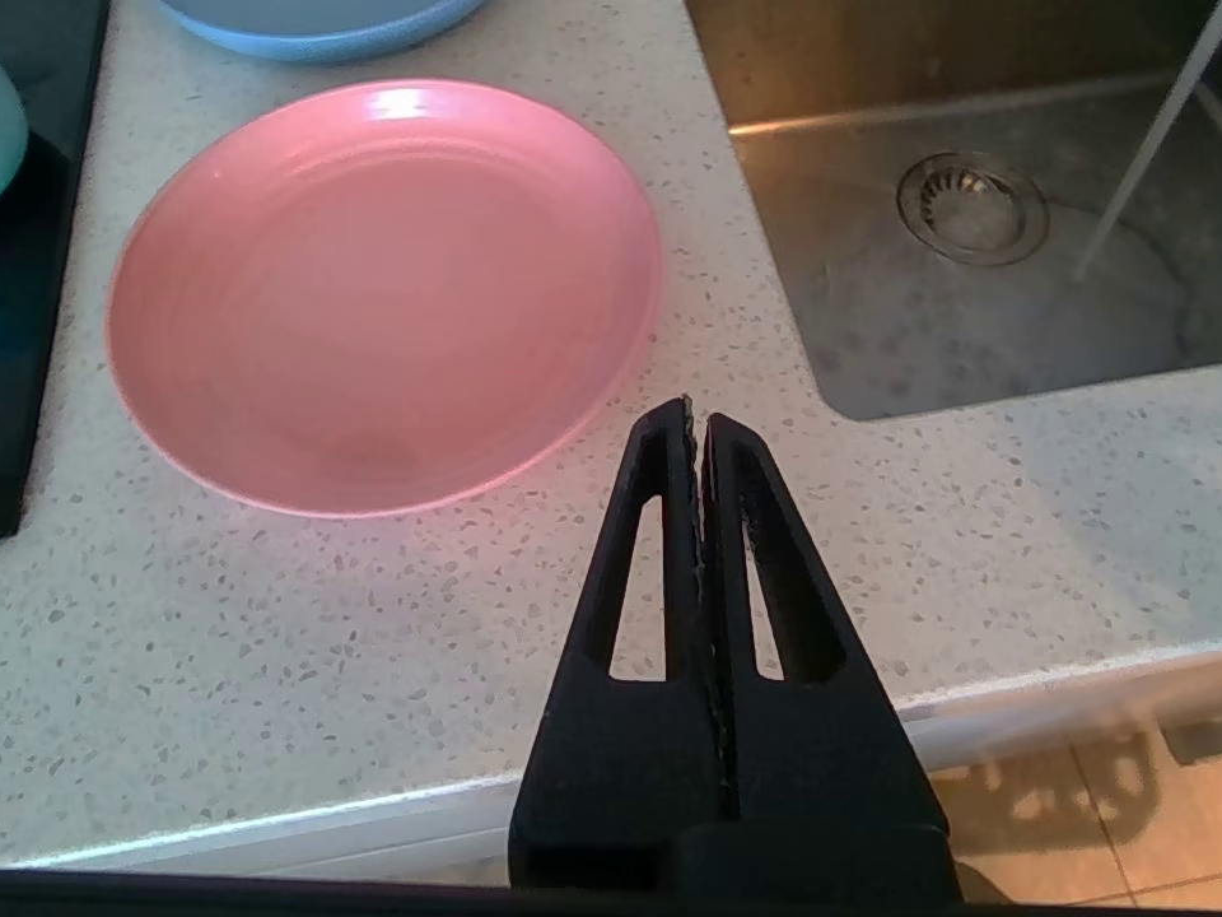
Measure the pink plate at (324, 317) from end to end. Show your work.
True span ~ 20.5 cm
Opposite edges: (118, 386), (651, 209)
Apparent span = sqrt((651 - 118)**2 + (386 - 209)**2) = 562 px
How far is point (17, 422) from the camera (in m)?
0.31
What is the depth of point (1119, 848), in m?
0.89
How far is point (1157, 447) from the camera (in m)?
0.30
